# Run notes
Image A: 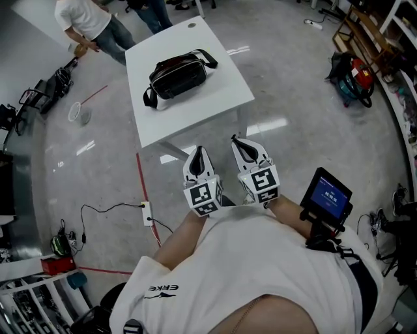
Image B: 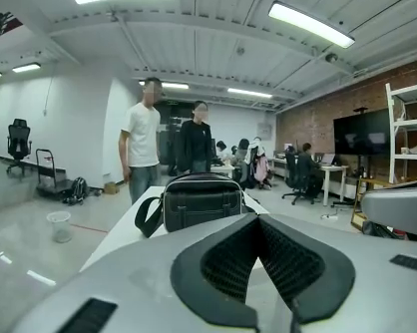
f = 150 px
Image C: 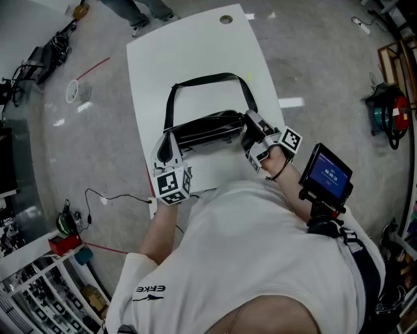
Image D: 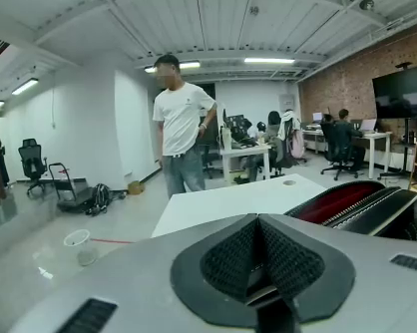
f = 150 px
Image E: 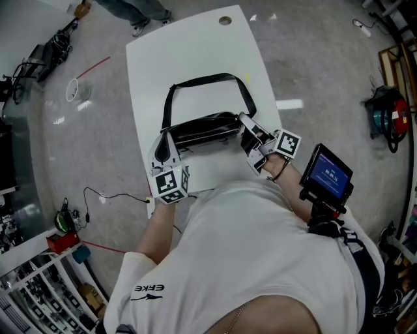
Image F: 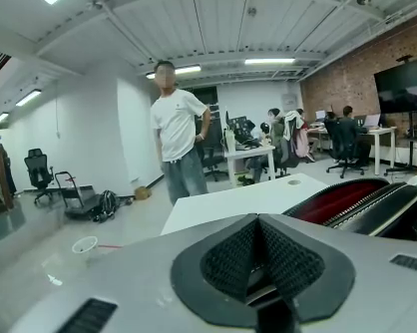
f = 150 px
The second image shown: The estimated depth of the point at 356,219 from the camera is 4.6 ft.
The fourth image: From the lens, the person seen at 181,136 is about 4.2 ft away.
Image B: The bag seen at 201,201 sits 1.5 ft from the camera.
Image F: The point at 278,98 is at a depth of 13.4 ft.
